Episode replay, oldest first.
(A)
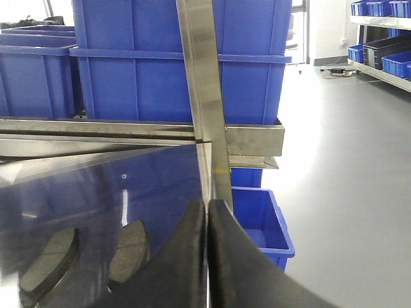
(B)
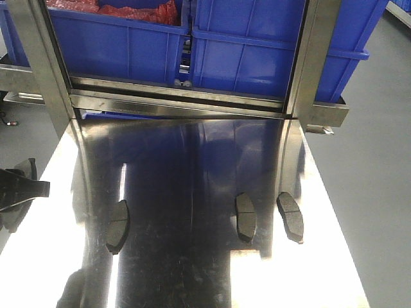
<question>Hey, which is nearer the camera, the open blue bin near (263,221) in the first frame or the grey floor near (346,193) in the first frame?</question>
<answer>the open blue bin</answer>
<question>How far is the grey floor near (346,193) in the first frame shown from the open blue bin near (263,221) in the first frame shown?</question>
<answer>1.050 m</answer>
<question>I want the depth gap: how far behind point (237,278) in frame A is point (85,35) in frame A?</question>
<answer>0.609 m</answer>
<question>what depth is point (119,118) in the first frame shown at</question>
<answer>0.748 m</answer>
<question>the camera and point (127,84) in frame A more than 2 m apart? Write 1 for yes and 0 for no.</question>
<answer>0</answer>
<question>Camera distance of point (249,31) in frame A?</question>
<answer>0.677 m</answer>
